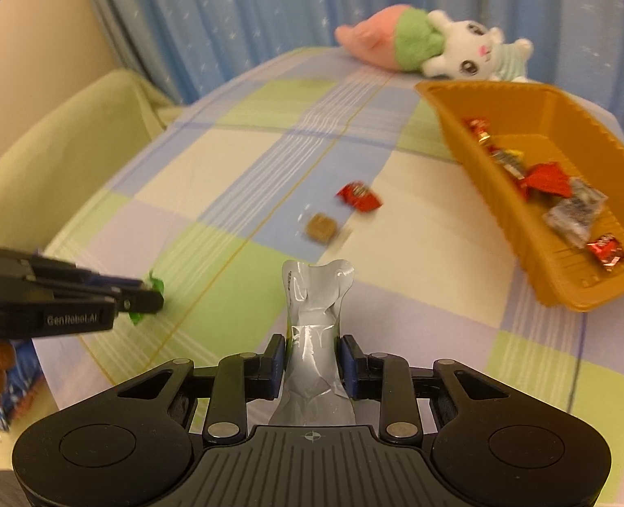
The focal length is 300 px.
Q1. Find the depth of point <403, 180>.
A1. 28.4 centimeters.

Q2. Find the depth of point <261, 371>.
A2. 9.2 centimeters.

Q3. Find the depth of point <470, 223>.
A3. 23.6 centimeters.

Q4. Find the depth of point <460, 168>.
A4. 28.2 centimeters.

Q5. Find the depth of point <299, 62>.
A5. 59.1 centimeters.

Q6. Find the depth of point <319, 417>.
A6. 10.5 centimeters.

